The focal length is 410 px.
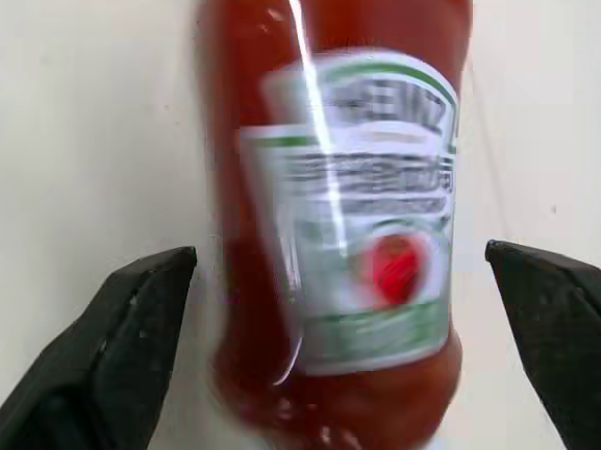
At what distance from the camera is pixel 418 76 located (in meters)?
0.082

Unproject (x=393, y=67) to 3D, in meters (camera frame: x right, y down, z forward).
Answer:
(0.018, -0.031, 0.080)

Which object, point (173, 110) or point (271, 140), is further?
point (173, 110)

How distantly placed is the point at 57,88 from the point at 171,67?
0.085 ft

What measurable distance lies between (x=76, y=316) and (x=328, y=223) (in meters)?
0.061

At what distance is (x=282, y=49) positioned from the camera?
0.243ft

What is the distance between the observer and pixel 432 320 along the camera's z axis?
0.094 metres

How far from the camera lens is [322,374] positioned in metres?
0.080

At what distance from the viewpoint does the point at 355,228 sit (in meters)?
0.077

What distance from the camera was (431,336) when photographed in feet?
0.309

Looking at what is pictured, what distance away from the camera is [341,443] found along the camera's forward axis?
85 mm

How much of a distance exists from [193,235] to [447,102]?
2.69 inches

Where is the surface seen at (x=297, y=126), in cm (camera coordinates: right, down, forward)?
(-0.1, -1.9, 7.7)

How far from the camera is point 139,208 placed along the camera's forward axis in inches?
3.89

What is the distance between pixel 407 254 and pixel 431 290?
0.015m

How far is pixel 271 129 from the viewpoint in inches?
3.12

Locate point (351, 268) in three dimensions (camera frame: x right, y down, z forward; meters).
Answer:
(0.010, 0.008, 0.078)

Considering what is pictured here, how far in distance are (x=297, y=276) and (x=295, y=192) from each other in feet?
0.053

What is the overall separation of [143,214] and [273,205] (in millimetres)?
39

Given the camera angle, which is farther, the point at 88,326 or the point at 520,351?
the point at 520,351

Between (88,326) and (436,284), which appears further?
(436,284)
